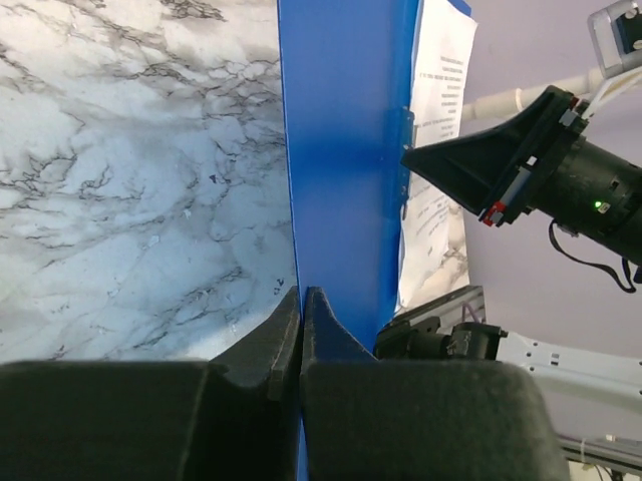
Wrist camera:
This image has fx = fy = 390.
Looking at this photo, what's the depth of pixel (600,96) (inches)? About 9.6 in
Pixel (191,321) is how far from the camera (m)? About 0.364 m
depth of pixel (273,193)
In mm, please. About 443 mm
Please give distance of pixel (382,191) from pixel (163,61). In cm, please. About 23.4 cm
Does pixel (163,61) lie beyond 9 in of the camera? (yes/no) Yes
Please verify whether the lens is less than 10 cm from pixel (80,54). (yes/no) No
